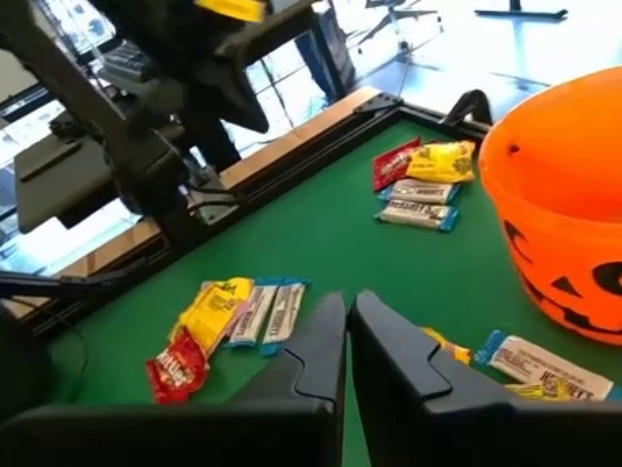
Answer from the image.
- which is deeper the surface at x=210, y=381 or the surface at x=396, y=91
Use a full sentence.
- Given the surface at x=210, y=381 and the surface at x=396, y=91, the farther one from the lens is the surface at x=396, y=91.
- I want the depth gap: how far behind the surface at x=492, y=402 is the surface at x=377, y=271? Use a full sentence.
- The surface at x=377, y=271 is more remote from the camera than the surface at x=492, y=402 by 15.5 in.
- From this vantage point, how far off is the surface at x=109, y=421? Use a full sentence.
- The camera's distance to the surface at x=109, y=421 comes out to 1.3 in.
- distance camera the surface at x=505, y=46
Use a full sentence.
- The distance between the lens and the surface at x=505, y=46 is 107.2 in.
